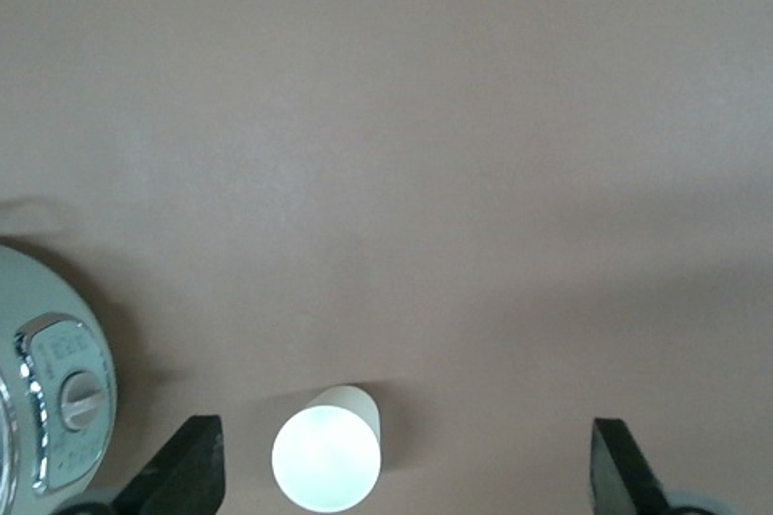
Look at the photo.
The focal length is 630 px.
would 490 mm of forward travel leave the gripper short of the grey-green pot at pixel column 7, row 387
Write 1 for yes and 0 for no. 0
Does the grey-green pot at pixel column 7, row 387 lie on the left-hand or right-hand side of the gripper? Hmm, left.
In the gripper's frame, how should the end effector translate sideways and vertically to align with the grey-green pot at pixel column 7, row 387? You'd move 265 mm left and 64 mm down.
